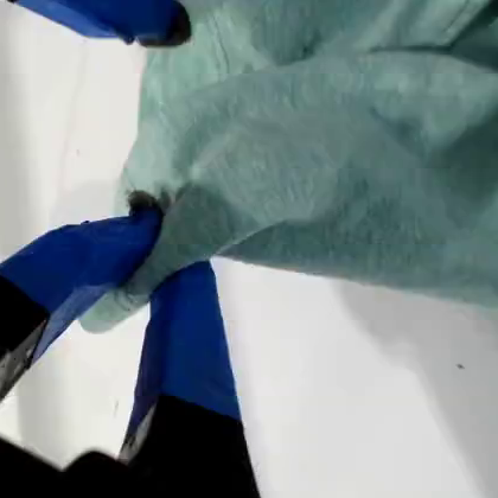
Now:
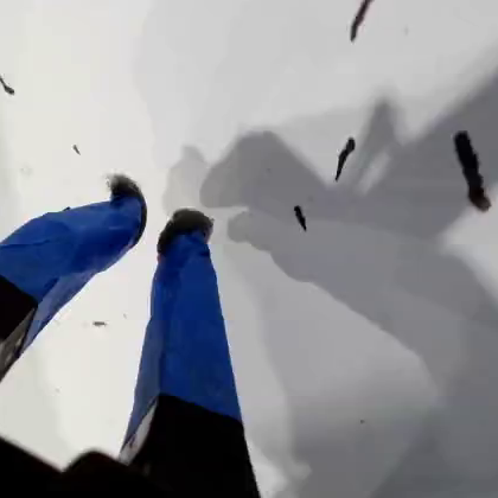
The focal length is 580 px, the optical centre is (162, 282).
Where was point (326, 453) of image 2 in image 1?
out of view
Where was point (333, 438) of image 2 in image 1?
out of view
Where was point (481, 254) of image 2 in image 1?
out of view
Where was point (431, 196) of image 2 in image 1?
out of view
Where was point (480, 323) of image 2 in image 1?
out of view
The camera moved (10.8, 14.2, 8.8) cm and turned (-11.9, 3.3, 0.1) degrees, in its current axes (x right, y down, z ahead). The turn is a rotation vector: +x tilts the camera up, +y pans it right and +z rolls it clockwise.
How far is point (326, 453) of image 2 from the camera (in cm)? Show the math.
Match in image 1: out of view, so can't triangulate
Estimated depth ≈ 16.5 cm
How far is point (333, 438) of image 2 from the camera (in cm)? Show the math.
Match in image 1: out of view, so can't triangulate
Estimated depth ≈ 16.2 cm
